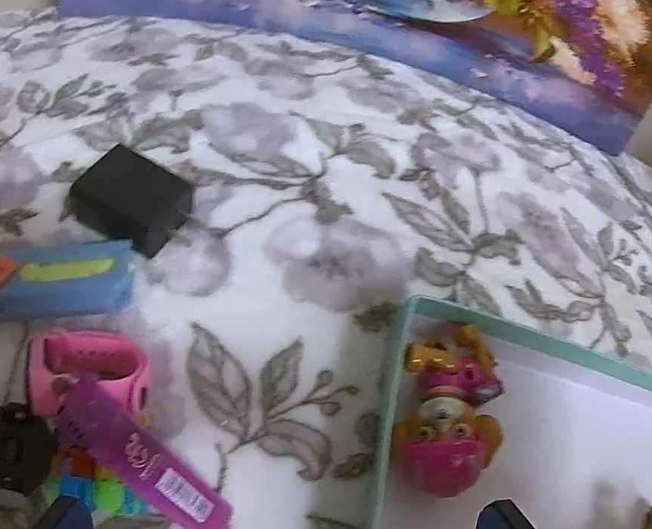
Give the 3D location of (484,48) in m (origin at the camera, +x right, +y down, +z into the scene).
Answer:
(0.147, -0.206, 0.380)

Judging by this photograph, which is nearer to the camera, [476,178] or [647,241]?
[476,178]

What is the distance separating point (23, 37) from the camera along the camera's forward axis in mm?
332

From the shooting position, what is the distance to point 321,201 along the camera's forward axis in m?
0.268

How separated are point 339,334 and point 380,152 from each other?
137 millimetres

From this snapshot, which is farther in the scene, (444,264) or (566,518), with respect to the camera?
(444,264)

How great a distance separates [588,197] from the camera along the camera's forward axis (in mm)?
360

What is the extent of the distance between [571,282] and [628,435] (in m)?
0.109

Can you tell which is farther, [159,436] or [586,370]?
[586,370]

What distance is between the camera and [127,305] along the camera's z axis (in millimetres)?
200

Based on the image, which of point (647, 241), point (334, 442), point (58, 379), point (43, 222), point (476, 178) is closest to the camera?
point (58, 379)

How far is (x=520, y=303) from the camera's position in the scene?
26.0cm

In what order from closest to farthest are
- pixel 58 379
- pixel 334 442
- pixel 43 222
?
1. pixel 58 379
2. pixel 334 442
3. pixel 43 222

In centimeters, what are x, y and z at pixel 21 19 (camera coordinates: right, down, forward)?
(-29.3, -27.4, 35.2)

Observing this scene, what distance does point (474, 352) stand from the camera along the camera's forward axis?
0.206m

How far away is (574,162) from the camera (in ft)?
1.275

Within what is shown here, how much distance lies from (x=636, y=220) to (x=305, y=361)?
361mm

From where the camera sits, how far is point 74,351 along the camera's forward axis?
6.36 inches

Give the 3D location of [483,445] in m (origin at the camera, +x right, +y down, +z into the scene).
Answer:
(0.065, 0.069, 0.167)

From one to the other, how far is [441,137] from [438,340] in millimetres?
183

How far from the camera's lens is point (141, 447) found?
0.132 m

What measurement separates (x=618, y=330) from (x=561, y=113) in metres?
0.239

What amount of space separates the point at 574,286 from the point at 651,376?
8.3cm
